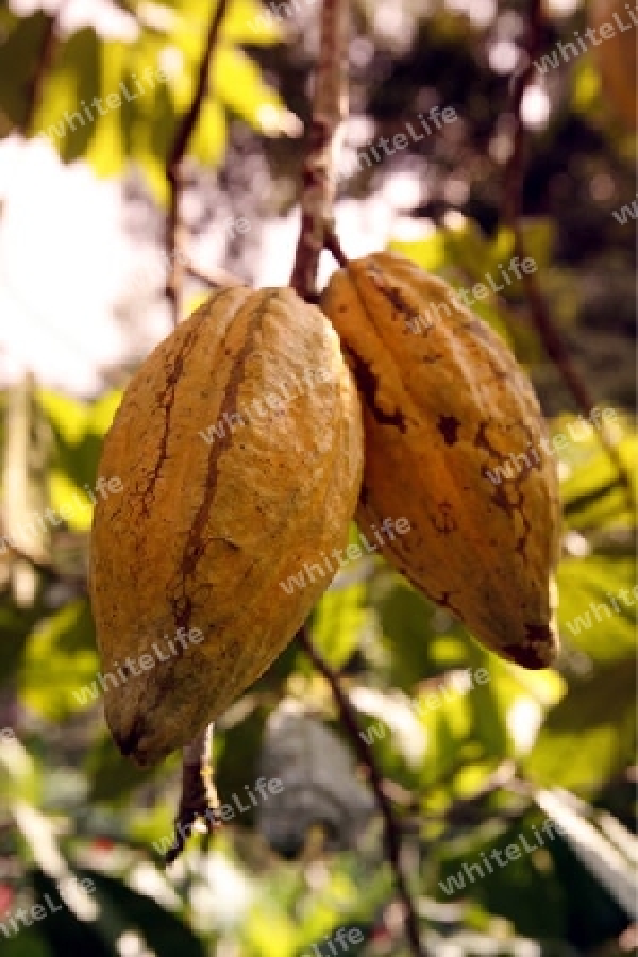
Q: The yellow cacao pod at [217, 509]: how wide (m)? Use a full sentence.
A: The real width of the yellow cacao pod at [217, 509] is roughly 0.09 m.
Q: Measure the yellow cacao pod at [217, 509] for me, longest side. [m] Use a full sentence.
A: Physically, the yellow cacao pod at [217, 509] is about 0.18 m in length.
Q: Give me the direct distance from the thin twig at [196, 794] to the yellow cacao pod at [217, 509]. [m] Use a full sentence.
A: The vector from the thin twig at [196, 794] to the yellow cacao pod at [217, 509] has a length of 0.11 m.
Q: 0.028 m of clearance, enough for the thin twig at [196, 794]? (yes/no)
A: yes
